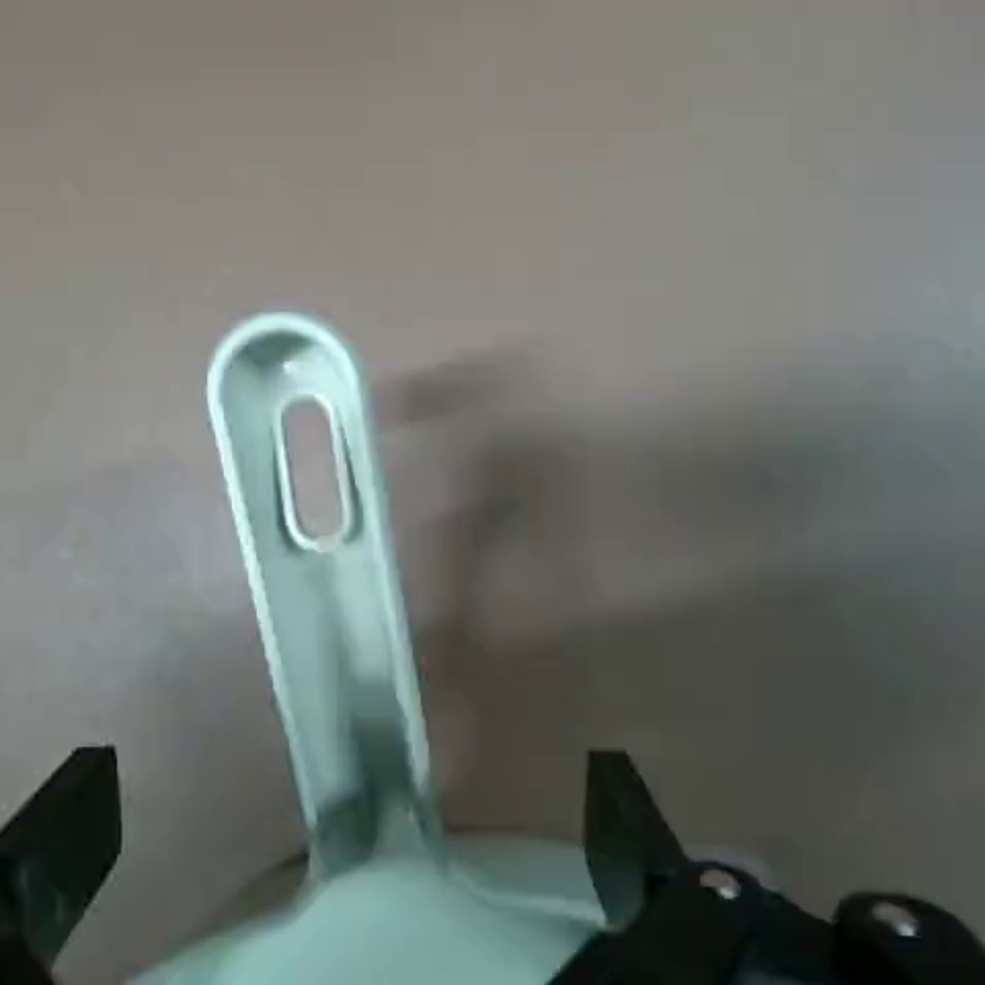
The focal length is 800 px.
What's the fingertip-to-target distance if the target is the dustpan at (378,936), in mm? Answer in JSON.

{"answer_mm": 67}

